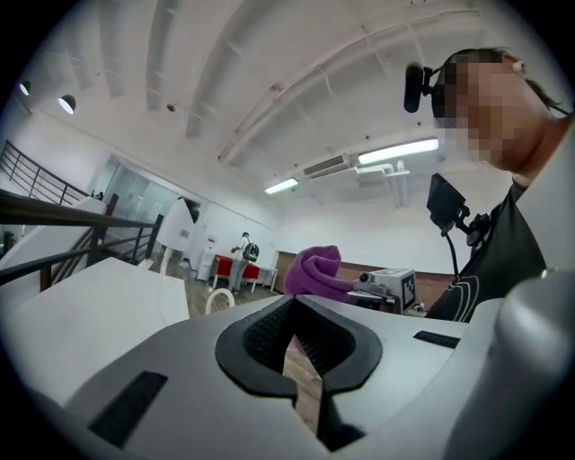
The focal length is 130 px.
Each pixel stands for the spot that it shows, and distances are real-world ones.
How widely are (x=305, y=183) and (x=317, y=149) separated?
1.13 metres

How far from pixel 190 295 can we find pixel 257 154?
12.337 feet

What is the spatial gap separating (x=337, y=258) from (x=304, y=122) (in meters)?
2.93

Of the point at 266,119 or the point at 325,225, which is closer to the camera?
the point at 266,119

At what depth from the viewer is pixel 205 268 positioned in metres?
3.44

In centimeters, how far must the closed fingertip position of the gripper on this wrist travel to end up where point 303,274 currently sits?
3.9

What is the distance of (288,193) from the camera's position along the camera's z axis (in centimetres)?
461.7

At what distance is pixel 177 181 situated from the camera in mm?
3110

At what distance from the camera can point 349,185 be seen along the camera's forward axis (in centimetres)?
256.9

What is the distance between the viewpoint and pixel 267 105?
6.188ft

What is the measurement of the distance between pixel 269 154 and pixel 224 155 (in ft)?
5.07

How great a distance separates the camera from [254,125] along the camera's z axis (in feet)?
7.59

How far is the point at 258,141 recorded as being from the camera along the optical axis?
9.561 ft

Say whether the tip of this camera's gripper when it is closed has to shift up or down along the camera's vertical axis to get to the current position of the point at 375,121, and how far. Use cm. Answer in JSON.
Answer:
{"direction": "up", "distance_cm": 187.4}

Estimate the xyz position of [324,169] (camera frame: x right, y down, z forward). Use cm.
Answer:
(60.0, -110.1, 237.4)

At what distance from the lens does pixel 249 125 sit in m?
2.32

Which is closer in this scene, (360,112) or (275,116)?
(360,112)

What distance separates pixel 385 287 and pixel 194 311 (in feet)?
8.93

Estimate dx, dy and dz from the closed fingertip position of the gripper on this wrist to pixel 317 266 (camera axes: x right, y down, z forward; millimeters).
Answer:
(22, -8, 47)

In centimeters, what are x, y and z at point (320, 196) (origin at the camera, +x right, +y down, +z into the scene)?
(85.9, -99.4, 408.6)

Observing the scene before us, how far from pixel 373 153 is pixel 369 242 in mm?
2015

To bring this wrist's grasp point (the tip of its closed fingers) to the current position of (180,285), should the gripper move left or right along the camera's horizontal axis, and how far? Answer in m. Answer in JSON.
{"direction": "left", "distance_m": 0.848}

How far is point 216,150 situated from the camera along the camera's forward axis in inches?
136.90

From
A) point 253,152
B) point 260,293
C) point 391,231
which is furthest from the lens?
point 260,293

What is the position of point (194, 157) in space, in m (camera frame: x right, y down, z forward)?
(-3.000, -2.172, 3.353)

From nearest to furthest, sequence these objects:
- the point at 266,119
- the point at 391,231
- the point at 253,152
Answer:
the point at 266,119 → the point at 391,231 → the point at 253,152
